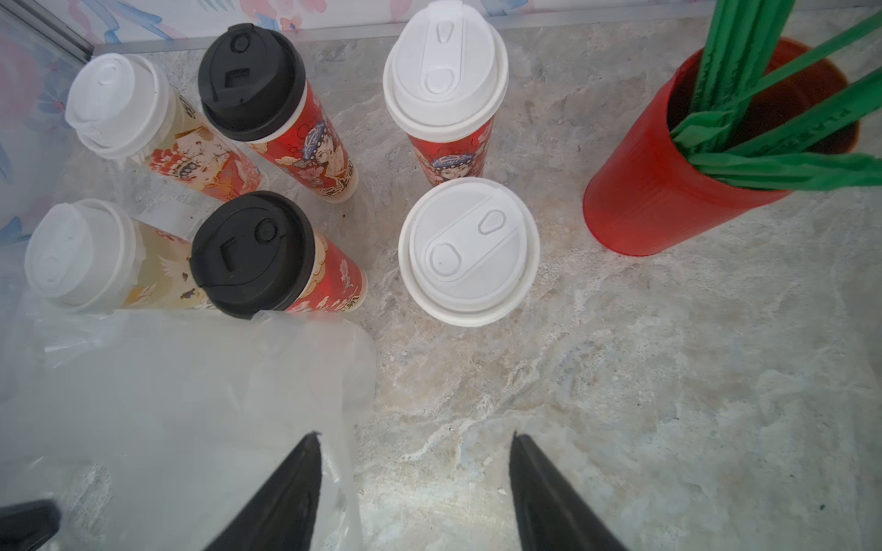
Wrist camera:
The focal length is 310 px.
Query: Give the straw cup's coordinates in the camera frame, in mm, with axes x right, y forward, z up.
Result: (179, 224, 57)
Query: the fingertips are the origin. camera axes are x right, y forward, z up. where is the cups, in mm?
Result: (29, 93, 65)
